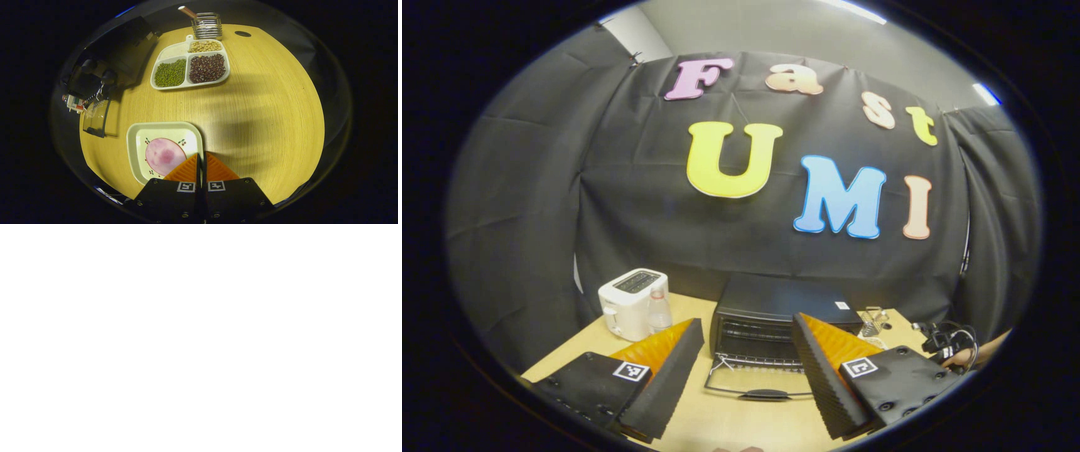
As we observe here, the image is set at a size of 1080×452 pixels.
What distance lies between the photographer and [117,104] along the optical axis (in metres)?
0.200

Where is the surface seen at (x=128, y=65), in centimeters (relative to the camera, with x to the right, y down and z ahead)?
(-14.9, -11.7, 14.2)

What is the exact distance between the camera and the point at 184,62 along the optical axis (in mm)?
163

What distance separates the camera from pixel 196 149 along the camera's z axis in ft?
0.452

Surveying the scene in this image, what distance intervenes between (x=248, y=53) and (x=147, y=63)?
0.253 m

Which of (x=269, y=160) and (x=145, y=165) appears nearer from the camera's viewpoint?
(x=269, y=160)

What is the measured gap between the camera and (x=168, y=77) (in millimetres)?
164

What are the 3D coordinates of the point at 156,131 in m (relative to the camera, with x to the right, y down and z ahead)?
(-0.073, 0.034, 0.157)

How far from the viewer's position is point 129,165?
6.07 inches

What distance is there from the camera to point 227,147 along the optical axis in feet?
0.427

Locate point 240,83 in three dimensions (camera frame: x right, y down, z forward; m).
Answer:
(0.068, -0.058, 0.148)

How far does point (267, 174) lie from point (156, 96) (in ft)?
0.828

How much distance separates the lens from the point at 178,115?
0.511 ft

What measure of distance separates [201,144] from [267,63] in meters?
0.222

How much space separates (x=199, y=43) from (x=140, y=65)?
15.0 cm

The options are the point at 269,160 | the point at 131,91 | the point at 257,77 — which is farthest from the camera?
the point at 131,91

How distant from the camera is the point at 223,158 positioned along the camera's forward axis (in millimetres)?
128

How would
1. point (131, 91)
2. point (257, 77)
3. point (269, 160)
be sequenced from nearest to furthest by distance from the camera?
point (269, 160) → point (257, 77) → point (131, 91)

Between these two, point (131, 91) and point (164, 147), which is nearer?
point (164, 147)

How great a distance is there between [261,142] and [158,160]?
16.8 centimetres

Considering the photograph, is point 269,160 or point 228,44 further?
point 228,44

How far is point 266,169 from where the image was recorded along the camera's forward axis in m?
0.108

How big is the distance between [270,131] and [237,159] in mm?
70
